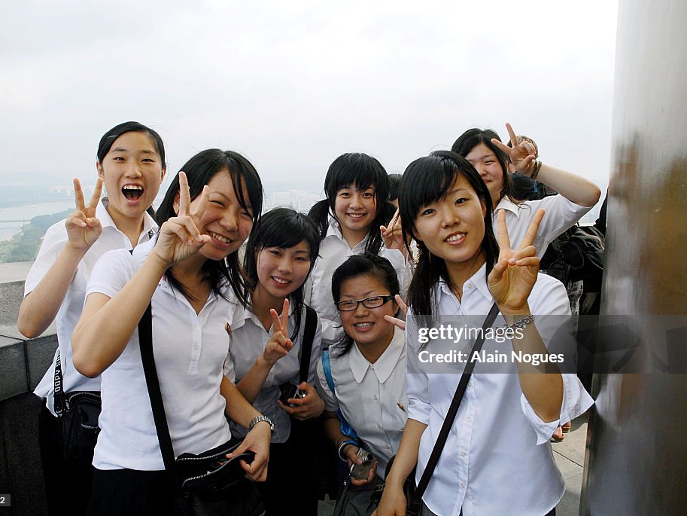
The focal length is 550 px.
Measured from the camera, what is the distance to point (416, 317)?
1.90 m

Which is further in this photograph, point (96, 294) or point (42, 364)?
point (42, 364)

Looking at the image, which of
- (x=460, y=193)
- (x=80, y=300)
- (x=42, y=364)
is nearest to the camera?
(x=460, y=193)

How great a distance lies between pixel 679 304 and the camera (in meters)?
1.36

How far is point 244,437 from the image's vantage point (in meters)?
2.18

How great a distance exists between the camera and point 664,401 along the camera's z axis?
1.42 metres

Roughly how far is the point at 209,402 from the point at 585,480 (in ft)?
4.83

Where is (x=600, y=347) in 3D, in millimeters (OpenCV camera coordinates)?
(876, 306, 1907)

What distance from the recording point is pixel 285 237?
2.37 m

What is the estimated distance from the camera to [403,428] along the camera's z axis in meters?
2.28

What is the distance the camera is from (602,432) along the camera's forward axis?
192cm

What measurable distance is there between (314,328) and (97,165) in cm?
124

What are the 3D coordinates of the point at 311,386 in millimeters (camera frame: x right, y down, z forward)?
(-145, 573, 2460)

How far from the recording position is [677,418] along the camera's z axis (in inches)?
53.6

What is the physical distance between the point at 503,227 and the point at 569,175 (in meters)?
1.33

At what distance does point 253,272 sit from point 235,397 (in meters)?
0.62

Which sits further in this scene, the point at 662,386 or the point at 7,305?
the point at 7,305

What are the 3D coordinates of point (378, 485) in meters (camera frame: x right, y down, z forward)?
(0.14, 0.90, 2.20)

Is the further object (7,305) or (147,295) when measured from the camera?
(7,305)

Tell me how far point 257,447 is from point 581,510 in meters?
1.34

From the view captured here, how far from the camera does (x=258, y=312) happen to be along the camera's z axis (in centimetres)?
243

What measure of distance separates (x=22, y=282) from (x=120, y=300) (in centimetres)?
227

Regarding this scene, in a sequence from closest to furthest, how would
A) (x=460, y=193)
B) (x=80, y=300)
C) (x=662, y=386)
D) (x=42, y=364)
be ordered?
(x=662, y=386) < (x=460, y=193) < (x=80, y=300) < (x=42, y=364)
